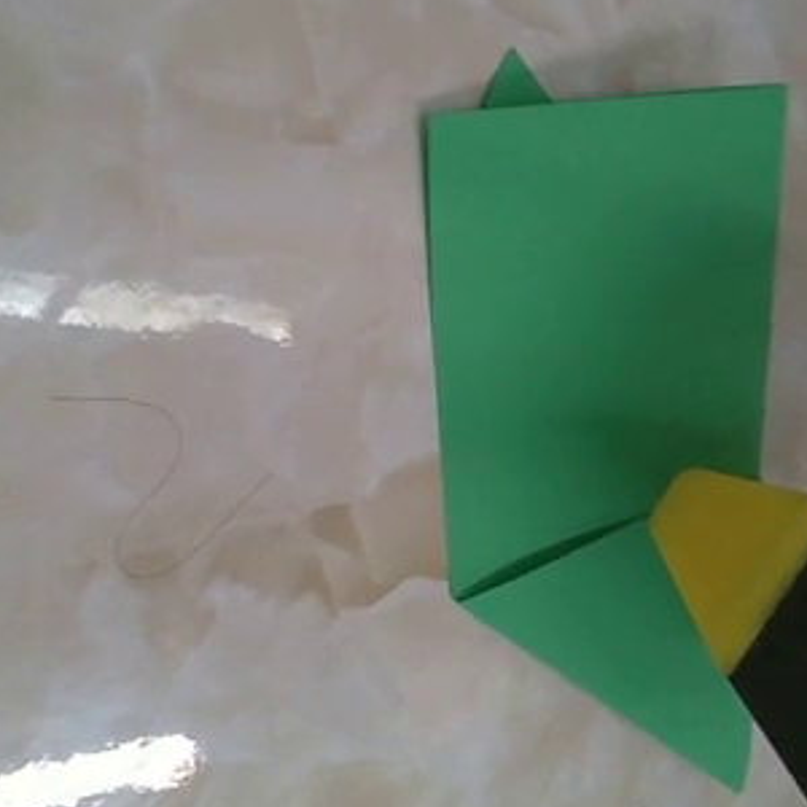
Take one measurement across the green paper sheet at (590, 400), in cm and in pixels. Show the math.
Real span ≈ 13.0 cm
Edges: (575, 680), (607, 100)
Apparent span = sqrt((607 - 575)^2 + (680 - 100)^2) = 581 px
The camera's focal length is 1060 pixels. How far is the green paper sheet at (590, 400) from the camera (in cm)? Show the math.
Distance from the camera = focal length * real span / apparent span = 1060 * 13.0 / 581 = 23.7 cm
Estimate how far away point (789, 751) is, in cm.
15.9
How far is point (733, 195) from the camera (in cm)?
23.9
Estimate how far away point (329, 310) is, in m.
0.186
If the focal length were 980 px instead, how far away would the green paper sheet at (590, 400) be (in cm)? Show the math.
Distance from the camera = focal length * real span / apparent span = 980 * 13.0 / 581 = 21.9 cm
